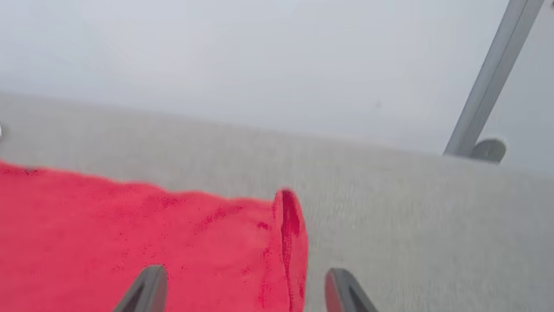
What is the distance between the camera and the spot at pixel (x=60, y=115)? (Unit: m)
0.391 m

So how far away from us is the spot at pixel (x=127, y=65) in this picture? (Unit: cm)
57.4 cm

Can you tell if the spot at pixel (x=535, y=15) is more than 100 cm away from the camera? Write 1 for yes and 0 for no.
0

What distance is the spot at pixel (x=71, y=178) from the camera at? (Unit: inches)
12.1 in

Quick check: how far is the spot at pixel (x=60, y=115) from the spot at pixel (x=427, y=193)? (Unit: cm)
35.0 cm

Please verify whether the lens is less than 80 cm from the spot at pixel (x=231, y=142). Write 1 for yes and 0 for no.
1

